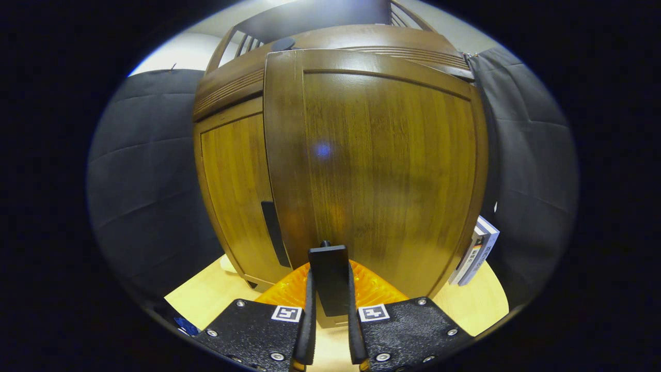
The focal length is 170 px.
The range from the camera to pixel <449, 294> is 29 cm.
Pixel <377, 303> is at a depth of 8 cm.
Pixel <449, 294> and pixel <377, 303> sit about 45 cm from each other.
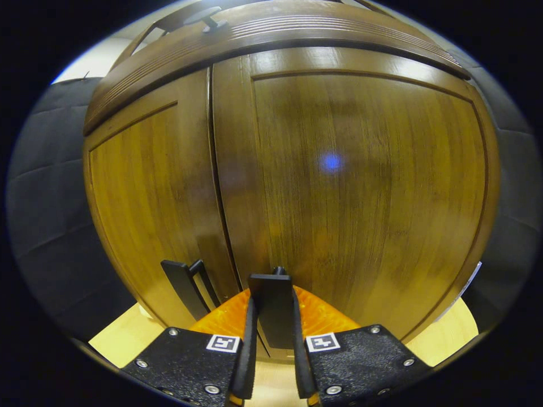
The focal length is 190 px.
The range from the camera to pixel <259, 293> is 11 cm.
Pixel <361, 217> is at a depth of 11 cm.
Pixel <361, 217> and pixel <259, 293> sit about 9 cm from each other.
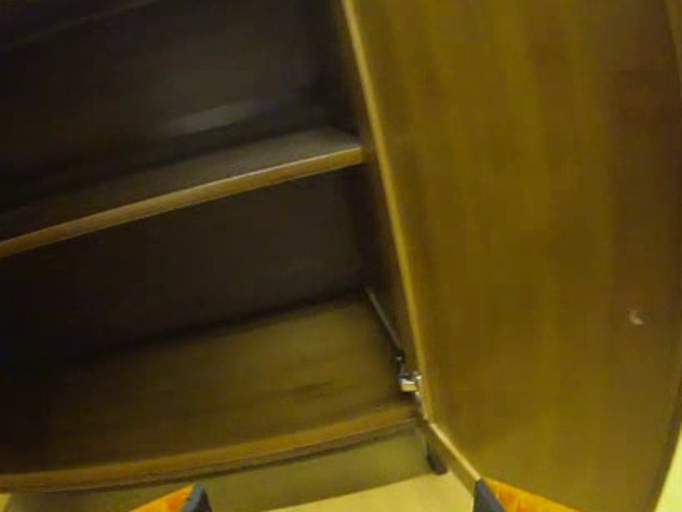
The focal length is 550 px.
The range from the camera to pixel <591, 202> is 17 cm.
Pixel <280, 302> is at a depth of 78 cm.
Pixel <437, 424> and pixel <591, 202> sit about 34 cm from each other.
